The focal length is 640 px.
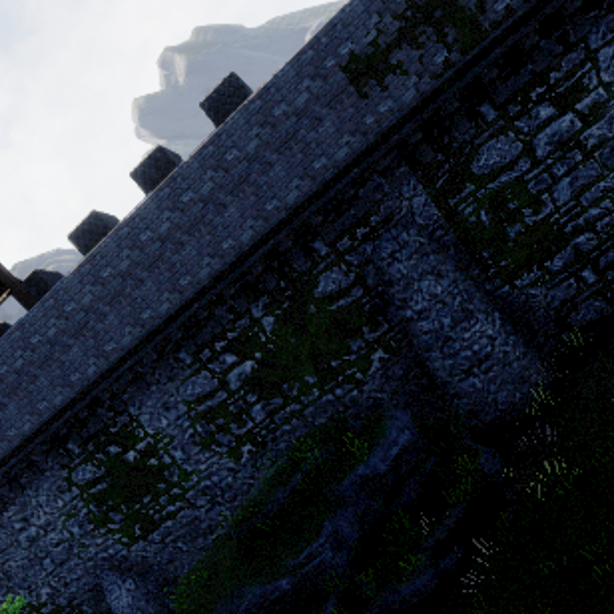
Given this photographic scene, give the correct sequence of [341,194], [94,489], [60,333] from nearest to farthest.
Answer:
[341,194], [60,333], [94,489]

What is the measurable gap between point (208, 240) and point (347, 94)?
15.5ft

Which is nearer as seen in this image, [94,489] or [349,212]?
[349,212]

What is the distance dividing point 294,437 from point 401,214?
7.16m

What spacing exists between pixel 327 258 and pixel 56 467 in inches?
433

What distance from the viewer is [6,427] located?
18811 mm

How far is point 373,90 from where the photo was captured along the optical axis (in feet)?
52.4

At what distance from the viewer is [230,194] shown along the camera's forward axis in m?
16.7

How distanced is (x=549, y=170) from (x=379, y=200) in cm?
411

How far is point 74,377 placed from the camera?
18269mm

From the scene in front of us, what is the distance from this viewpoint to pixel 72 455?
19641 millimetres

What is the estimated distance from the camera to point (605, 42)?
634 inches

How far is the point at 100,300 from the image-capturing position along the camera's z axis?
57.6 ft

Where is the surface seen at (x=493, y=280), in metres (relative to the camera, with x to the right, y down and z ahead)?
(4.88, -0.53, 17.72)

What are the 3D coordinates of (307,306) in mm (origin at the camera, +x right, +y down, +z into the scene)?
(-34, 120, 18021)

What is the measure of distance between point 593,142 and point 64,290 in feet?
45.3

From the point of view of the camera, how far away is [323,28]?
15.6 meters

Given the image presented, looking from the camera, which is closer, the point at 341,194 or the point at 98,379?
the point at 341,194

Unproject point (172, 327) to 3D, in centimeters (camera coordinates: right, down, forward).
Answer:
(-379, 70, 1782)

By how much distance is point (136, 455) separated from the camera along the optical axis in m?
19.6

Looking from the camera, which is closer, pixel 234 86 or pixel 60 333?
pixel 60 333

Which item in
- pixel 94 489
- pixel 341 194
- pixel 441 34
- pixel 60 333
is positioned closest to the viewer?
pixel 441 34

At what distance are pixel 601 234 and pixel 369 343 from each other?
6413mm
